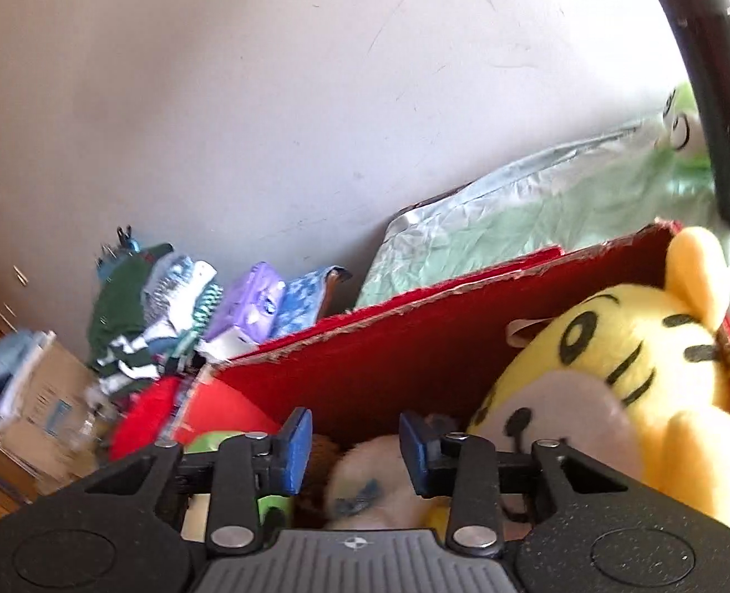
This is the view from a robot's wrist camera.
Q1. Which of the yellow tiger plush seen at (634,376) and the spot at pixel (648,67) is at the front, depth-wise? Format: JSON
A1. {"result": "yellow tiger plush seen at (634,376)"}

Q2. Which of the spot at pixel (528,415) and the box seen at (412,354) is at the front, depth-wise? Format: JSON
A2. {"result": "spot at pixel (528,415)"}

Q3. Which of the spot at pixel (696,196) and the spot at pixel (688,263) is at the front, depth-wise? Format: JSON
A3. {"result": "spot at pixel (688,263)"}

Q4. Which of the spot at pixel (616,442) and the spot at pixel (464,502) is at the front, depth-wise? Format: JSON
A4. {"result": "spot at pixel (464,502)"}

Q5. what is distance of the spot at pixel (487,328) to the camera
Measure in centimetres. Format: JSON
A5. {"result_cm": 18.9}

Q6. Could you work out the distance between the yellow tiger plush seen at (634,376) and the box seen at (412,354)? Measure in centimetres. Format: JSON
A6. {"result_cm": 13.0}

